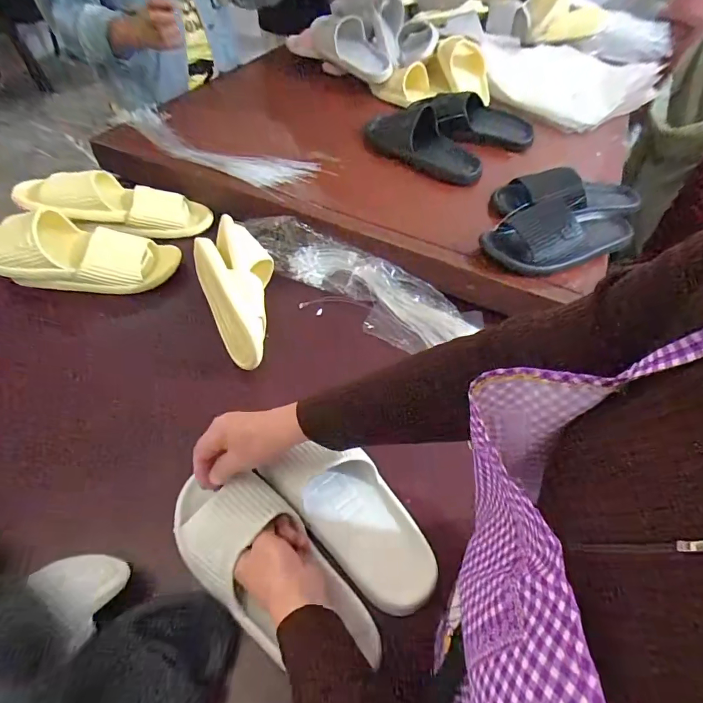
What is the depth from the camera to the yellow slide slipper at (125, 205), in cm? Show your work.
Edge pixels: (17, 183), (211, 226)
Physical span across the view ≈ 35.2 cm
Apparent span = √((211 − 17)² + (226 − 183)²) = 199 px
Focal length ≈ 430 px
Depth = focal length × physical span / apparent span = 430 × 35.2 / 199 = 76.1 cm
